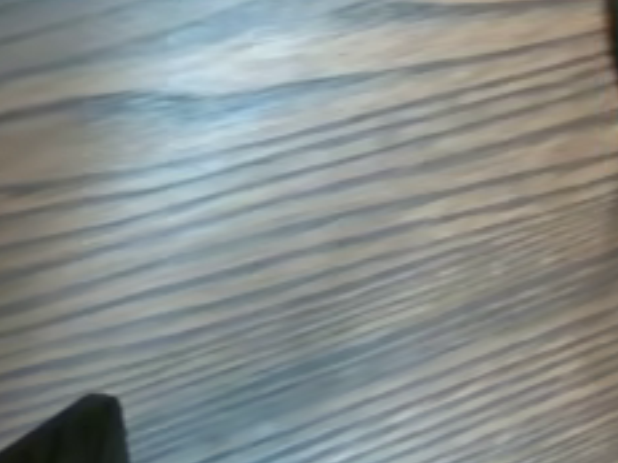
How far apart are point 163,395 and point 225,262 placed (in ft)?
0.099

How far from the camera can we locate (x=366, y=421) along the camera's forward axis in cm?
20.3

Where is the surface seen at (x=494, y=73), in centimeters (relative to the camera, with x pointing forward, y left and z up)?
(19.8, -4.4, 3.7)

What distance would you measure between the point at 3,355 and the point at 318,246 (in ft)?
0.215

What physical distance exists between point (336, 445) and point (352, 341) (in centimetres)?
2.4

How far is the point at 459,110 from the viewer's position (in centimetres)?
19.7

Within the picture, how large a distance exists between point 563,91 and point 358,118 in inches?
2.09

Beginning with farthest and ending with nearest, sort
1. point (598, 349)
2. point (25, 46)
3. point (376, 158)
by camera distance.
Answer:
point (598, 349) → point (376, 158) → point (25, 46)

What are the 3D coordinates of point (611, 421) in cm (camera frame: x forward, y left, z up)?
(22.2, -7.9, -5.0)

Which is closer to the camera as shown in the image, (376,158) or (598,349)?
(376,158)

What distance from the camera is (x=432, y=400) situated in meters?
0.207

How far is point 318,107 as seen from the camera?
18.8cm

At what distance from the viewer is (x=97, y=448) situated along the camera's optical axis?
93 mm

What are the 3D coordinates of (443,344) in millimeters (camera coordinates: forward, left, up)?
(205, -32, -26)

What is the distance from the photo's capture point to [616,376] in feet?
0.723

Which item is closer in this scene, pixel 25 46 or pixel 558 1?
pixel 25 46

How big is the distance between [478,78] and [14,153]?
0.328ft

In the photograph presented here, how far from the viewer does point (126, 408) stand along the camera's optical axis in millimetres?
188

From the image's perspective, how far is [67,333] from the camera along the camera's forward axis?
182 millimetres

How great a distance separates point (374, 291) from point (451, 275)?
0.019m

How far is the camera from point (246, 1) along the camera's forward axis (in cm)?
18.0

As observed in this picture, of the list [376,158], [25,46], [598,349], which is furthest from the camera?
[598,349]
